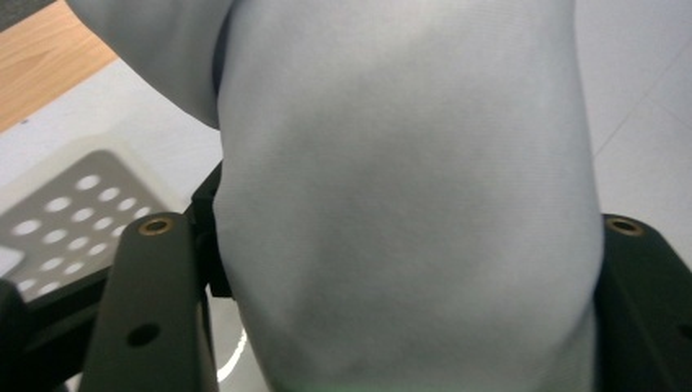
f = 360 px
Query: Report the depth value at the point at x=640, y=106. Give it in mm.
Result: 277 millimetres
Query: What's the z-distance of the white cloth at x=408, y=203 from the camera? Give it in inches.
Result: 2.2 inches
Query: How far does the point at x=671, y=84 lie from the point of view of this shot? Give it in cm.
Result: 28.5 centimetres
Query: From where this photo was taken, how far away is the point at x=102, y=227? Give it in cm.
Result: 21.6 centimetres
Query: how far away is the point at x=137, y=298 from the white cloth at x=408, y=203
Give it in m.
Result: 0.046 metres
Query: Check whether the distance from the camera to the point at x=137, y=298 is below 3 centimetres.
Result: No
